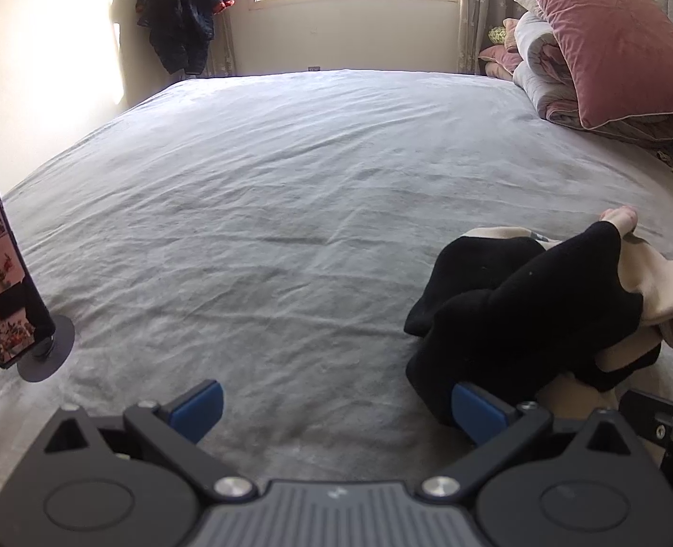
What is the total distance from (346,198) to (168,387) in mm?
295

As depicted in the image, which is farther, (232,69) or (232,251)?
(232,69)

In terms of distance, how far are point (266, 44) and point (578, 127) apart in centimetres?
221.2

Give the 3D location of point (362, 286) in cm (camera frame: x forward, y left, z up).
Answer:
(30.4, -2.2, -1.1)

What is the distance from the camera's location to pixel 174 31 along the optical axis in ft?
5.55

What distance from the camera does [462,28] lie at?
1725 mm

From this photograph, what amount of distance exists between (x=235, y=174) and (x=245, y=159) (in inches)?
2.51

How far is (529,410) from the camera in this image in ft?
0.28

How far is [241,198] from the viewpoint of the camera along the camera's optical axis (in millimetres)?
449

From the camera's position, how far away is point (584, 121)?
61.6 cm

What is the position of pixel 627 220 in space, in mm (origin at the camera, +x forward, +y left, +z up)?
(184, -201, 41)

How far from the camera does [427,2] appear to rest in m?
1.79

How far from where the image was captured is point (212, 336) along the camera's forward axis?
10.62 inches

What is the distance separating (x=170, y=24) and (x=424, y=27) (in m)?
1.62

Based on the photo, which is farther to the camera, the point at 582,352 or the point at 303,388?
the point at 303,388

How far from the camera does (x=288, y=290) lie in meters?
0.31

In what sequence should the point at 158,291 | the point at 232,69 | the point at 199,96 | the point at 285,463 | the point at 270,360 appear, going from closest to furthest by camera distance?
the point at 285,463, the point at 270,360, the point at 158,291, the point at 199,96, the point at 232,69
